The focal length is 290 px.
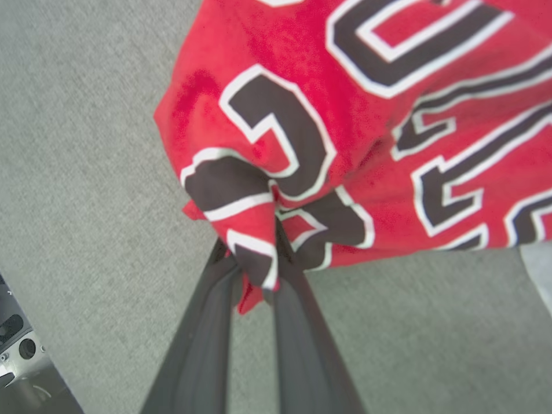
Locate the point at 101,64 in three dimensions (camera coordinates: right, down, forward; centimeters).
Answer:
(-9.4, -7.7, 14.2)

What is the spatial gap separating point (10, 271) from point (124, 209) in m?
0.091

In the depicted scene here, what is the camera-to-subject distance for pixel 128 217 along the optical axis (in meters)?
0.140

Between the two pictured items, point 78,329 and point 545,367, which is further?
point 78,329

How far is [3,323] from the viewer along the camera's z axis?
13.45 inches

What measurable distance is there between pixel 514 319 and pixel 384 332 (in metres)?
0.056

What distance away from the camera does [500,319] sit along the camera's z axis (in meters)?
0.128

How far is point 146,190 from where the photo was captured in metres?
0.139

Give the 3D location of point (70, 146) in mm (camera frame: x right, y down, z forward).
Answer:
(-112, -33, 144)

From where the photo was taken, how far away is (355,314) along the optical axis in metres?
0.130

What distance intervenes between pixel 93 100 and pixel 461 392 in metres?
0.226

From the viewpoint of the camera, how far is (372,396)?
0.422 ft

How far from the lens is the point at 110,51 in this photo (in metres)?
0.142

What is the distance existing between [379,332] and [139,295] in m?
0.117

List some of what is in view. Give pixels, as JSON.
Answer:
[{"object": "garment", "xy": [344, 113]}]

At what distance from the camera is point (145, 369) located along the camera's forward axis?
5.54 inches
